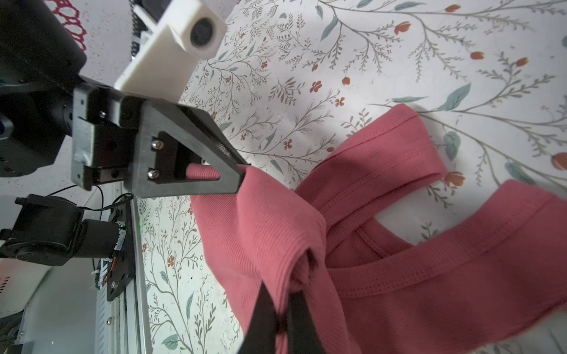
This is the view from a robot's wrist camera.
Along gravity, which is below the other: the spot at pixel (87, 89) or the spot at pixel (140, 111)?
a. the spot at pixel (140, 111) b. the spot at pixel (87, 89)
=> a.
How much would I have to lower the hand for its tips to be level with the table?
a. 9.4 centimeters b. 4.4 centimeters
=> a.
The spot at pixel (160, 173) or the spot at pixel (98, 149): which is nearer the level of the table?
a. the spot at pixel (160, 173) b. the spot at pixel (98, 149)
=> a.
